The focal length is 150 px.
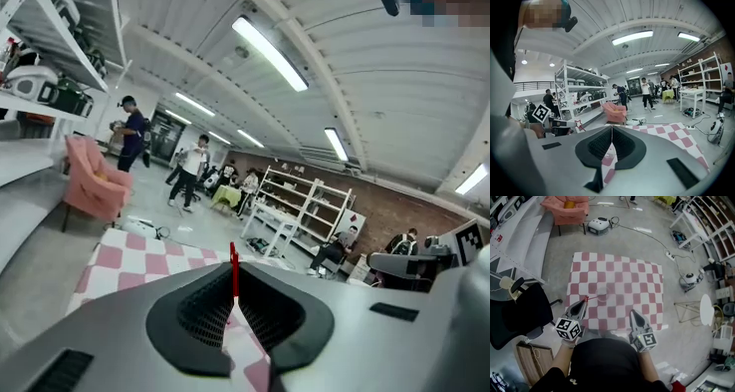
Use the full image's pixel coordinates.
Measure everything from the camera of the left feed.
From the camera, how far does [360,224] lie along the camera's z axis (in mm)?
2922

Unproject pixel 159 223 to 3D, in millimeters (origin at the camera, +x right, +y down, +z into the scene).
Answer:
(-1257, 414, 2028)

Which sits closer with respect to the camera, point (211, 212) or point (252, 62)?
point (252, 62)

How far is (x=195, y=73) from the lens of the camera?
272.8cm

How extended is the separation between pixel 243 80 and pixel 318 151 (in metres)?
2.784

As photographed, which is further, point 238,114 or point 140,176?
point 238,114

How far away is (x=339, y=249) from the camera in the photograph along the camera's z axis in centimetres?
267.8

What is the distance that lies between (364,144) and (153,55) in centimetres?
516.9

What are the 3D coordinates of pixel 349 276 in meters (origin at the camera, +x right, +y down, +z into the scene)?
(2.402, 1.828, 2.884)

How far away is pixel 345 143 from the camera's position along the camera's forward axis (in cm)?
306.1

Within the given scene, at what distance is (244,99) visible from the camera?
3.035 meters

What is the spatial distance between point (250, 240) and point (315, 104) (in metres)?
2.810

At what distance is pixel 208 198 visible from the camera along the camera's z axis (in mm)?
4729

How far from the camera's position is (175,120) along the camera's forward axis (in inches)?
174.90

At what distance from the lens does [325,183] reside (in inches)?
162.42

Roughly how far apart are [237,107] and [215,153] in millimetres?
1929

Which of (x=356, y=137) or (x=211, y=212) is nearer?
(x=356, y=137)
